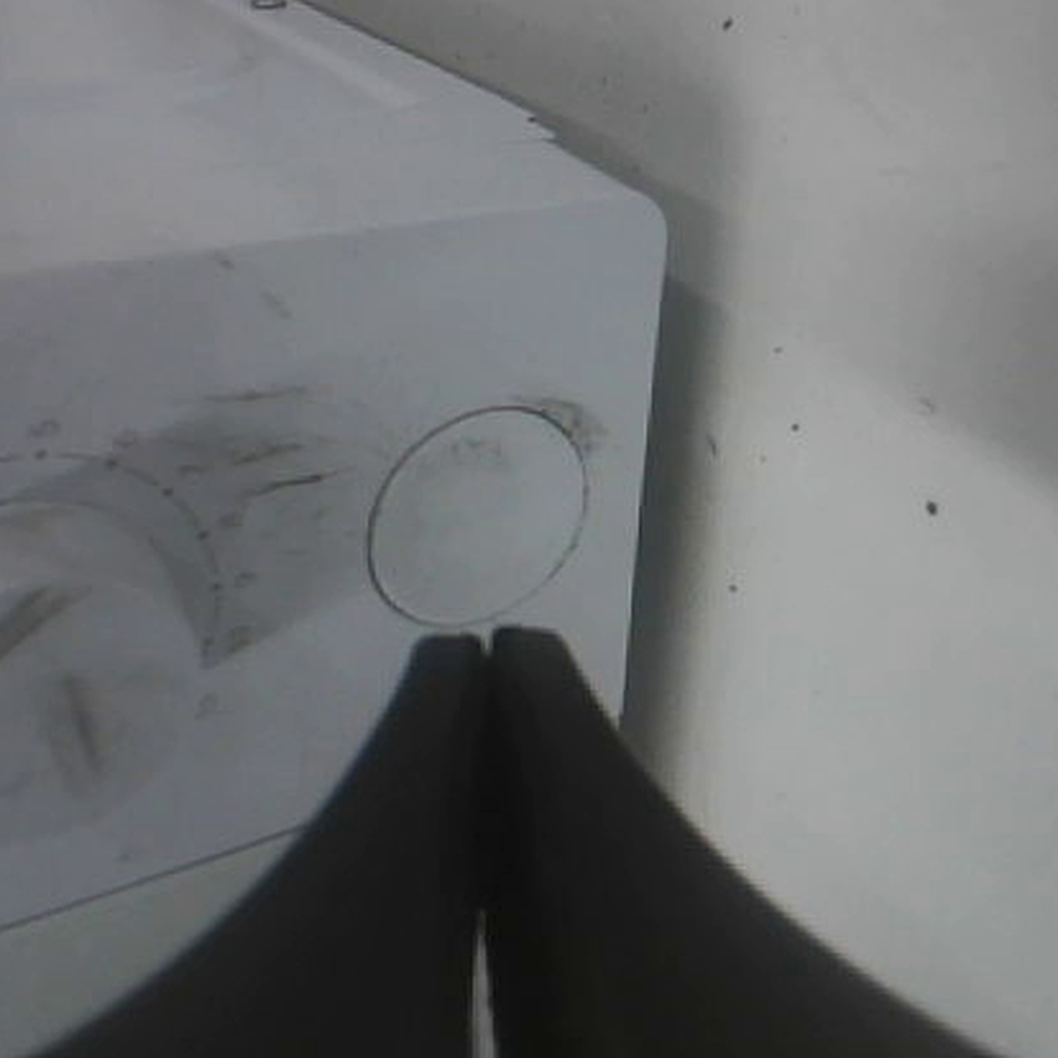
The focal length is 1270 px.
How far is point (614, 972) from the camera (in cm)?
6.6
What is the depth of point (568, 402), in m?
0.18
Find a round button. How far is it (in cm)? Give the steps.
Pixel: (476, 520)
Endpoints: (391, 603), (563, 432)
Apparent size = √((563 − 391)² + (603 − 432)²) = 243 px
Actual size ≈ 3.5 cm
Distance = focal length × actual size / apparent size = 1270 × 3.5 / 243 = 18.3 cm
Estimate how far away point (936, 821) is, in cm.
17.8
